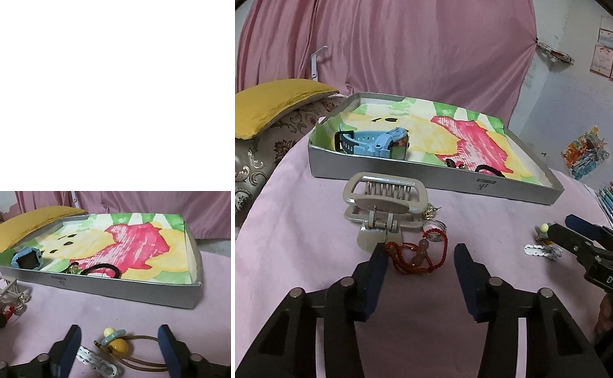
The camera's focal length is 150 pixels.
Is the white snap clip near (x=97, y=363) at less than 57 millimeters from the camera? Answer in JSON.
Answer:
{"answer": false}
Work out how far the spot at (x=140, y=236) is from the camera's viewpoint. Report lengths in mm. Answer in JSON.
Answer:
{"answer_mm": 312}
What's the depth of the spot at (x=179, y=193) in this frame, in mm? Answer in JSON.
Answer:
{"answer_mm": 957}
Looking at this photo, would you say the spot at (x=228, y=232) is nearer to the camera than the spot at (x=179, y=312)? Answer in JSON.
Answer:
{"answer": false}
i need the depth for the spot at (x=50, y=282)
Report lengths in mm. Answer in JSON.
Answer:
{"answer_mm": 202}
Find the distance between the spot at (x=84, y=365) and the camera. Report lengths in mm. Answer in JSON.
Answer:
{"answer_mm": 125}
